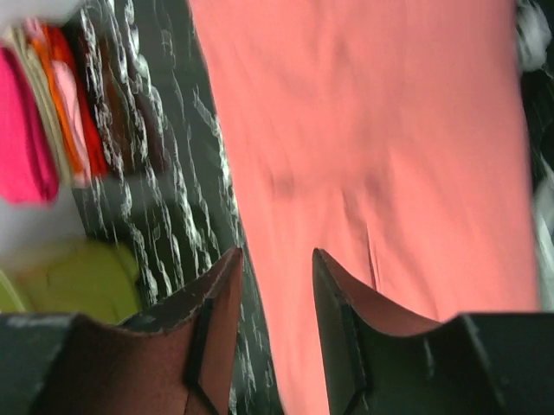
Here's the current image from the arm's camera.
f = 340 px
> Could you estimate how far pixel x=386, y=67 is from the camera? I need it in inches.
8.6in.
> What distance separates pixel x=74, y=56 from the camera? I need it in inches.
19.5in.
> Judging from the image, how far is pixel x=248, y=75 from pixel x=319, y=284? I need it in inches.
9.1in.
